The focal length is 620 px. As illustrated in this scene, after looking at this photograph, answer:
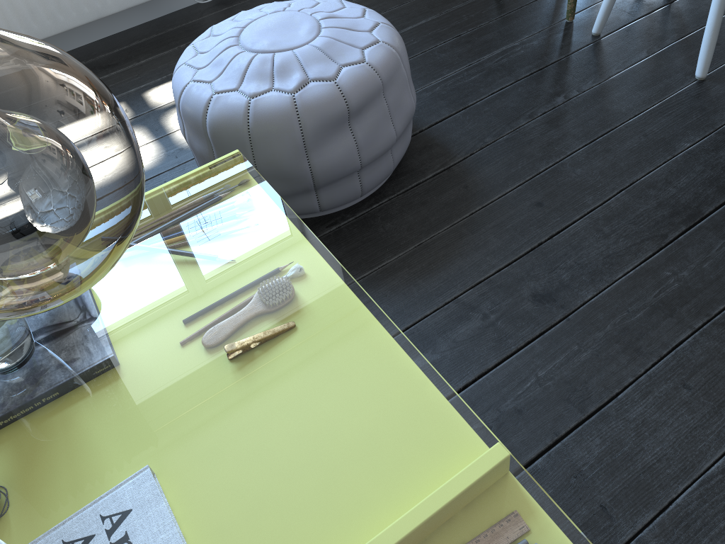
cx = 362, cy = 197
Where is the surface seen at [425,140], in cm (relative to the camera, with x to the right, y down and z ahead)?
(18, -16, 174)

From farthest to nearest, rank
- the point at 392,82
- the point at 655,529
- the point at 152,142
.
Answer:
the point at 152,142 → the point at 392,82 → the point at 655,529

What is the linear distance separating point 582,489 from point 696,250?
1.99 feet

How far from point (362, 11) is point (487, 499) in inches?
370

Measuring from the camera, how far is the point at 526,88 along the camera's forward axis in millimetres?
1869

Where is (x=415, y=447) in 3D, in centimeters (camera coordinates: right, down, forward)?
(84, 395, 987)

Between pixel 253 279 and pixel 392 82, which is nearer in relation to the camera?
pixel 392 82

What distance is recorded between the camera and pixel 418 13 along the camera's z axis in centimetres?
231

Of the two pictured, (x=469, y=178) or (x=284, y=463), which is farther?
(x=284, y=463)

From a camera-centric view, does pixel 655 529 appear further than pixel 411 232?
No

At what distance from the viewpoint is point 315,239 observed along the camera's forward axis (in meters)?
10.5

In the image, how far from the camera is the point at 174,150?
1.86 metres

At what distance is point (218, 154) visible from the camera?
56.3 inches

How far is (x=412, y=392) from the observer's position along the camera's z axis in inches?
396

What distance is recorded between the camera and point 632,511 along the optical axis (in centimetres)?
98

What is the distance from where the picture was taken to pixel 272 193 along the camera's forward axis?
34.5 feet

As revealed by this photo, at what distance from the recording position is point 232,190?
1053cm

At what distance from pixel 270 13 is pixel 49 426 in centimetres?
1050

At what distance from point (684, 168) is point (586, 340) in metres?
0.59

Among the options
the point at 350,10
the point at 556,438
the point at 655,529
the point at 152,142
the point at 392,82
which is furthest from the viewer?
the point at 152,142

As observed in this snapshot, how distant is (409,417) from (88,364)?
17.6 feet

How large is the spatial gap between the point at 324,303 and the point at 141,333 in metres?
3.13

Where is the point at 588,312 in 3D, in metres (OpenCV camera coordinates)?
(0.46, 0.23, 1.26)
